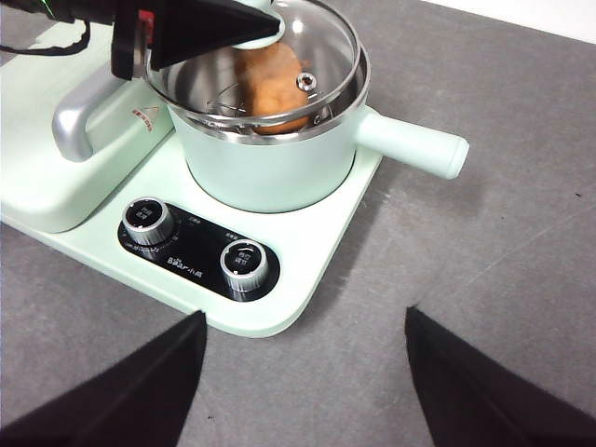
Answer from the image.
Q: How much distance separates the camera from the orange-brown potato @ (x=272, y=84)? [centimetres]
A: 31.1 centimetres.
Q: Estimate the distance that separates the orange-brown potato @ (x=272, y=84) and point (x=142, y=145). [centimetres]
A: 13.0 centimetres.
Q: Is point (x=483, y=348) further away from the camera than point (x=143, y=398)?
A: Yes.
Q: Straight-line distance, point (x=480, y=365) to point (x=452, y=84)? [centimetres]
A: 51.0 centimetres.
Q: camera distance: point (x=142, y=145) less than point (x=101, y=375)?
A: No.
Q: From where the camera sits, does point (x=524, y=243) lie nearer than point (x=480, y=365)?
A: No.
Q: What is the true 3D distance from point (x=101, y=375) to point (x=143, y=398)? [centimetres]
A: 1.0 centimetres.
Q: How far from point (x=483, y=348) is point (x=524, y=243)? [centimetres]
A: 11.9 centimetres.
